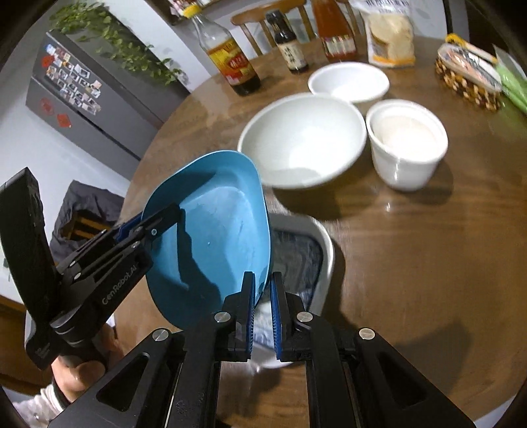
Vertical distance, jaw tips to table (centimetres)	7.2
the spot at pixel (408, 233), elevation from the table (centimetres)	0.0
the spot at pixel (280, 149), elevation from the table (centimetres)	1.8
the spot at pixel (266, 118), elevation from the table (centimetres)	5.0
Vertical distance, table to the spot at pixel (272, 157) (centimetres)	2.1
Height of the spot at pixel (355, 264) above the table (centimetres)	0.0
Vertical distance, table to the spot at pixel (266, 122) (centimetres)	4.7
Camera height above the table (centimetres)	19.3
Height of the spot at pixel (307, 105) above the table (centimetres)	4.5
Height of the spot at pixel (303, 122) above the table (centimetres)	2.9
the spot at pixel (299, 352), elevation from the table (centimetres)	11.8
